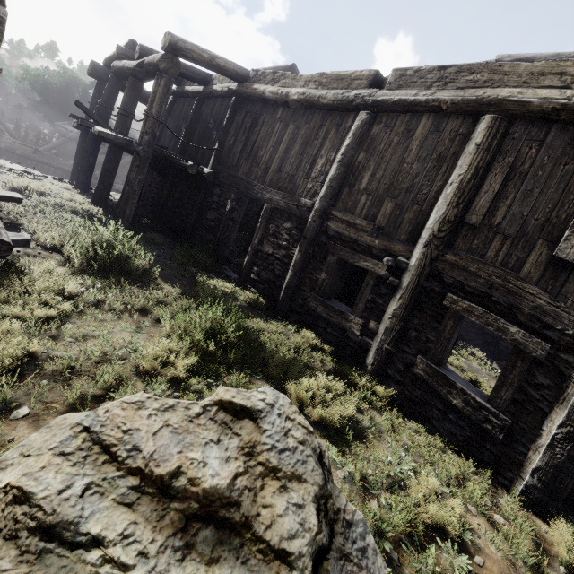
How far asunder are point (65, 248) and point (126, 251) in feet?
3.27

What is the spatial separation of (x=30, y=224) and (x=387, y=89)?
7852 mm

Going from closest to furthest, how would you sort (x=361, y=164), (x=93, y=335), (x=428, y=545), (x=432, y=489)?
(x=428, y=545)
(x=432, y=489)
(x=93, y=335)
(x=361, y=164)

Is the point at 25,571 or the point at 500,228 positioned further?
the point at 500,228

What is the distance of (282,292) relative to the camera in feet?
21.9

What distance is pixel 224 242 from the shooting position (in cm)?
853

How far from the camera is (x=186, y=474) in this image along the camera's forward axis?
3.55 ft

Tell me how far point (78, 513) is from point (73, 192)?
12635mm

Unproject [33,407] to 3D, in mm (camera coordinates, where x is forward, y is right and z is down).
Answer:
(2502, -2209, 1052)

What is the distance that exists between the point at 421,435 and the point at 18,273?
645 cm

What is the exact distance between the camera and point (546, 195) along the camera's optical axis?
396 cm

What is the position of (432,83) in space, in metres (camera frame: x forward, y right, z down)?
(5.08, 2.58, -3.60)

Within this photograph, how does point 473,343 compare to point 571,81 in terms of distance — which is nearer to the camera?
point 571,81

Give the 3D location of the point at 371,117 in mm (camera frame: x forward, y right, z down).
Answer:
(5824, 1720, -3431)

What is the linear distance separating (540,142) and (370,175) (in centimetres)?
251

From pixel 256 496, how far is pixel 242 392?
1.37 feet

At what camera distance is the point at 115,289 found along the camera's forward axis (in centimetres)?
492

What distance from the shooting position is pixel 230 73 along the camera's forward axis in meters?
8.26

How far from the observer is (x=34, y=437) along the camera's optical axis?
1.17 m

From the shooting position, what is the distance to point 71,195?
32.2 feet

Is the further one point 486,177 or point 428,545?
point 486,177

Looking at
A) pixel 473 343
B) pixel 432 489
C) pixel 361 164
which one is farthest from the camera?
pixel 473 343

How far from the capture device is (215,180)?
915 centimetres
